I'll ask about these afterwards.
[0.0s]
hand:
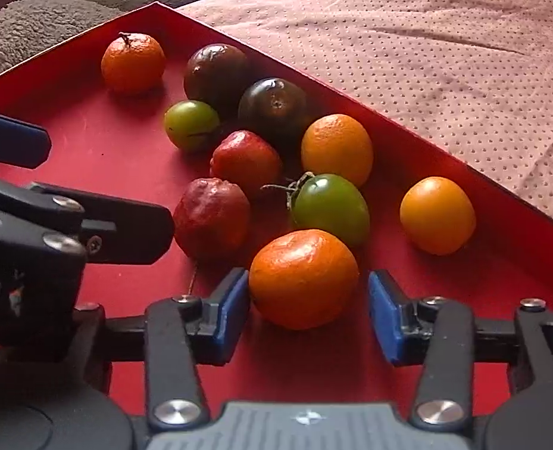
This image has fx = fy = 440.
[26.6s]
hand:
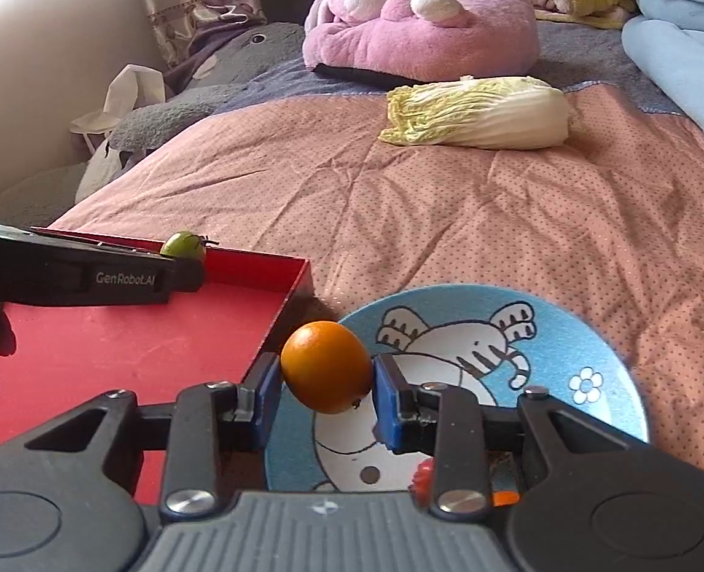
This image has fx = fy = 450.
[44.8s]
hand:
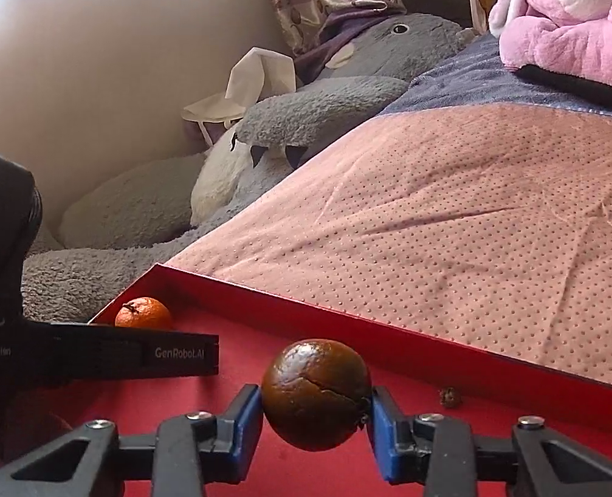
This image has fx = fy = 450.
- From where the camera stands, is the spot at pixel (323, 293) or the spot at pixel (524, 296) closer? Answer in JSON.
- {"value": "spot at pixel (524, 296)"}
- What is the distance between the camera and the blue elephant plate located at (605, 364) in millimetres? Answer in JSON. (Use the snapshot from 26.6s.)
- {"value_mm": 234}
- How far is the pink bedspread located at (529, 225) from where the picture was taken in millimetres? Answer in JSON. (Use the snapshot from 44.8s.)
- {"value_mm": 298}
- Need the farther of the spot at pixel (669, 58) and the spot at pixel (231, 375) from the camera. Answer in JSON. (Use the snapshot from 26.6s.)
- {"value": "spot at pixel (669, 58)"}
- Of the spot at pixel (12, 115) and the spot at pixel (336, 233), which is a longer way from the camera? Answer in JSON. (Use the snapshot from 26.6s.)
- {"value": "spot at pixel (12, 115)"}
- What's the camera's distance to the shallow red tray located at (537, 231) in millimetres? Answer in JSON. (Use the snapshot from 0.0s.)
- {"value_mm": 167}
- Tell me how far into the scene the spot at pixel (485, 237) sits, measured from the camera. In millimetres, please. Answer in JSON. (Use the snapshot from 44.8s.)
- {"value_mm": 302}
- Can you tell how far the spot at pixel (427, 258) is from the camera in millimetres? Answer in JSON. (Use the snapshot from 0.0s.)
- {"value_mm": 184}
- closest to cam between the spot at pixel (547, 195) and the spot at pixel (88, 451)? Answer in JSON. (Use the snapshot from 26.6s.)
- {"value": "spot at pixel (88, 451)"}
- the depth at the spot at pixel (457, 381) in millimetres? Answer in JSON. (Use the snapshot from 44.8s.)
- {"value_mm": 210}
